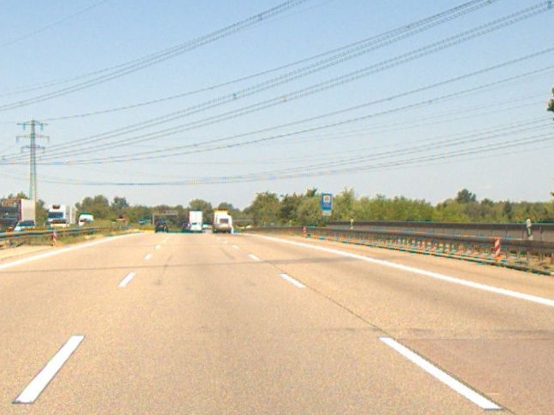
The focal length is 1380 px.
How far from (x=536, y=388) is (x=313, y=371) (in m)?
2.32

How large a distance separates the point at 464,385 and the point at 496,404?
124 cm

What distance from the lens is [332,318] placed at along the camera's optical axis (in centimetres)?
2035

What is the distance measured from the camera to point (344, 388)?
12.3m

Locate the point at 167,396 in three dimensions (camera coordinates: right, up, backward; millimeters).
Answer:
(-931, -1537, -11709)

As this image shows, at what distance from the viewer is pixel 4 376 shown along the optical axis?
1281cm

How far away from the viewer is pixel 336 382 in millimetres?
12716

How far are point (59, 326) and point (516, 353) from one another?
21.1 feet

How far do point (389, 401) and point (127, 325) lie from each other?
26.0ft

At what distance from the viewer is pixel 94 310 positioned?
71.1ft

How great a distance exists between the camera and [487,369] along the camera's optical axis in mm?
13954

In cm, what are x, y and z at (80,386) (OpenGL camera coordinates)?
(-174, -151, -1219)

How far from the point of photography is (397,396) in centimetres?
1189

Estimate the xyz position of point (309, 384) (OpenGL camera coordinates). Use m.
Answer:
(0.29, -1.54, -12.60)

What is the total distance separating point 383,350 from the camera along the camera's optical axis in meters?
15.8

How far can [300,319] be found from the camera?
1996 cm
